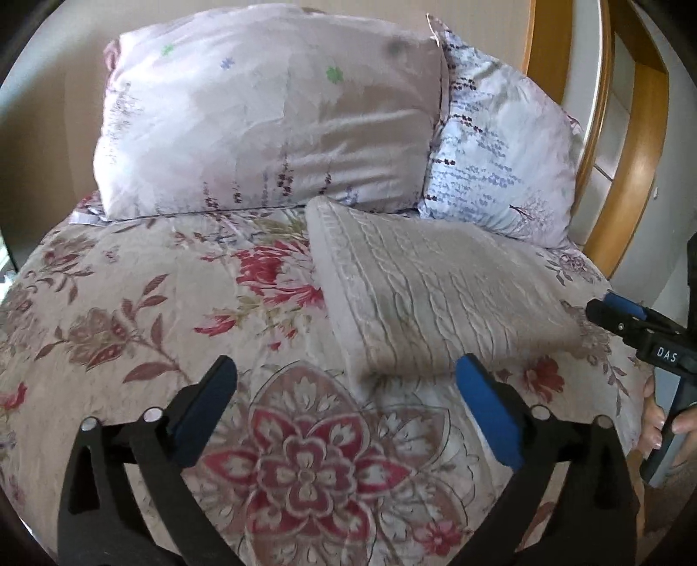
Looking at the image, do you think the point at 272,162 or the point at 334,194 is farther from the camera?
the point at 334,194

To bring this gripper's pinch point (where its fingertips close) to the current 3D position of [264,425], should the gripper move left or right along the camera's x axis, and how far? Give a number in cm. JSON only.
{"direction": "left", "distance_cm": 5.0}

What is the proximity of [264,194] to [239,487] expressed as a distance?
1.035 ft

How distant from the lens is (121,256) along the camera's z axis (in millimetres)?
233

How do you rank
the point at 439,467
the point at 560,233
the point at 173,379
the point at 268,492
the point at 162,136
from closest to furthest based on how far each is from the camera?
the point at 268,492 < the point at 439,467 < the point at 173,379 < the point at 162,136 < the point at 560,233

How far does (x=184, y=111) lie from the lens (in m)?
0.226

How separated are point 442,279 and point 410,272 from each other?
27 mm

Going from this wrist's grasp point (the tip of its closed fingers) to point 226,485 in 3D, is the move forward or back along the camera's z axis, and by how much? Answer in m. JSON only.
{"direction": "back", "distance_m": 0.027}

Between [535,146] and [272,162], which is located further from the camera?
[535,146]

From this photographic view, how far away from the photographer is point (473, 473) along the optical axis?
0.401ft

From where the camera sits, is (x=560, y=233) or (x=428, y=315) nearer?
(x=428, y=315)

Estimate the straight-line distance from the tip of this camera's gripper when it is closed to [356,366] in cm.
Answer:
2.2

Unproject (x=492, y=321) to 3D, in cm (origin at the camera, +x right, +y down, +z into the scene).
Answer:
(10.9, 2.8, 17.9)

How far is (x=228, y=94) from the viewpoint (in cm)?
23.0

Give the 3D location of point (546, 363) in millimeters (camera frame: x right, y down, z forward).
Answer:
(202, 80, 207)

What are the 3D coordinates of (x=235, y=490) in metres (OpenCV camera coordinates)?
(-0.060, 0.111, 0.103)

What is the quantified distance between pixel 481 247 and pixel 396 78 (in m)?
0.260

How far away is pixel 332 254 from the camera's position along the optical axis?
8.25 inches

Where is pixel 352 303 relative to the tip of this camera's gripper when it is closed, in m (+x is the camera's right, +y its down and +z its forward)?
(0.004, -0.023, 0.041)

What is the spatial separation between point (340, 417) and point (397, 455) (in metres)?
0.043

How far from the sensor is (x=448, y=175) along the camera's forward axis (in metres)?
0.377

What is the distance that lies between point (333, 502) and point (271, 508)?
0.112 ft

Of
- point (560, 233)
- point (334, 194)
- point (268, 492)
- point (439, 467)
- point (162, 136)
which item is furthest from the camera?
point (560, 233)

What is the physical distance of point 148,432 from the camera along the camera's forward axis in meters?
0.053

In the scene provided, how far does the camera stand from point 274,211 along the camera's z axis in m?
0.348

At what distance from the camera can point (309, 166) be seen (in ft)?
1.019

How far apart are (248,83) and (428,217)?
0.328m
